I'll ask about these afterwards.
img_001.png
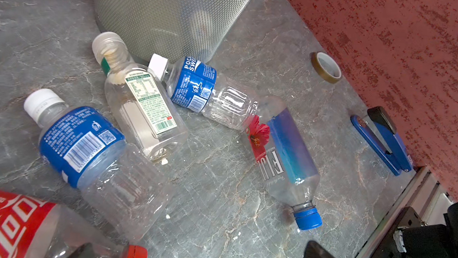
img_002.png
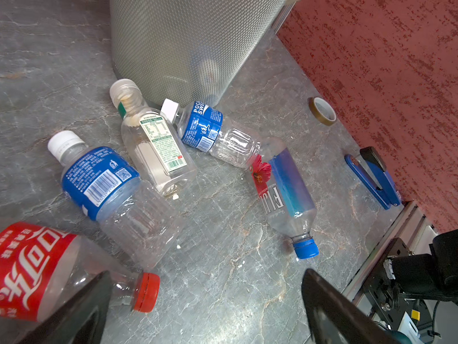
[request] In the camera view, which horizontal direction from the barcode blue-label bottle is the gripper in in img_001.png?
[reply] right
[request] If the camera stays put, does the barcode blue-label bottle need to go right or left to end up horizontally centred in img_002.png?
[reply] right
